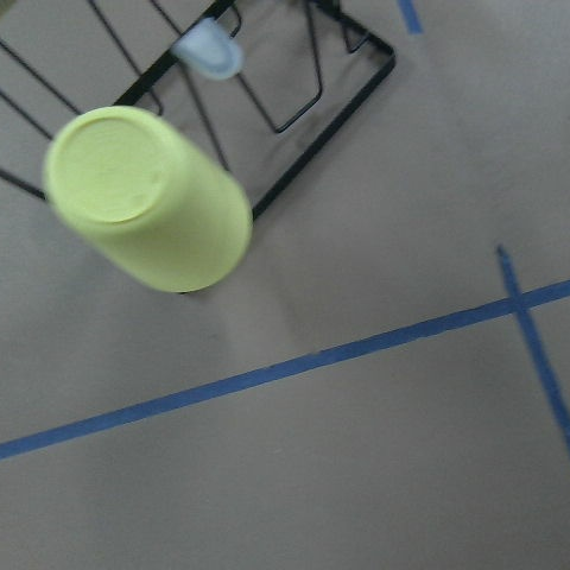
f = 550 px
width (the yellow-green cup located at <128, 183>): 6.2 cm
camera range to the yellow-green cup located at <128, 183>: 22.5 cm
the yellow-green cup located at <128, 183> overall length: 11.0 cm
